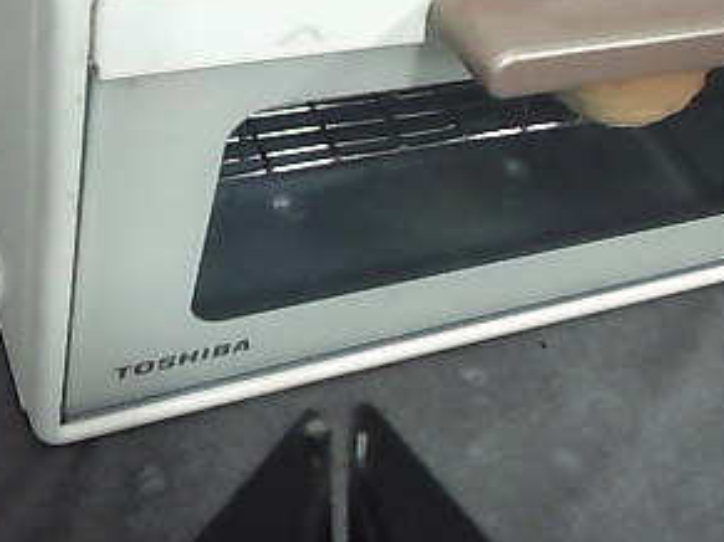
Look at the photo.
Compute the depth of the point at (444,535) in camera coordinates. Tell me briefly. Somewhere near 9.2 centimetres.
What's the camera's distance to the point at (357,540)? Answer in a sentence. I'd estimate 9.8 centimetres.
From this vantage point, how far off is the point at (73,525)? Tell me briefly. Close to 35.2 centimetres.
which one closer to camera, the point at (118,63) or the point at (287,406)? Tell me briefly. Going with the point at (118,63).
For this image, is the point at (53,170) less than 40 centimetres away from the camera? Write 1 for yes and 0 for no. 1
